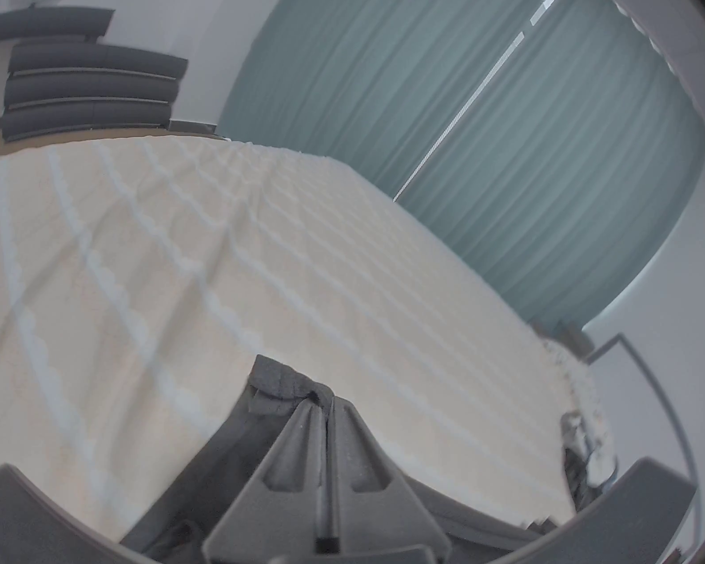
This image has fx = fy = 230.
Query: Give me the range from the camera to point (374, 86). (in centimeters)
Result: 119 cm from the camera.
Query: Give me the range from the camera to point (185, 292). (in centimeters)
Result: 16 cm from the camera.
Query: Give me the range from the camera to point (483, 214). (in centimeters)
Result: 132 cm from the camera.
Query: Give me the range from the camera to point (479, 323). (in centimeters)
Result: 60 cm from the camera.
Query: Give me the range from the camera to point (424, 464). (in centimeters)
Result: 20 cm from the camera.
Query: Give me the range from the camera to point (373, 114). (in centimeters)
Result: 127 cm from the camera.
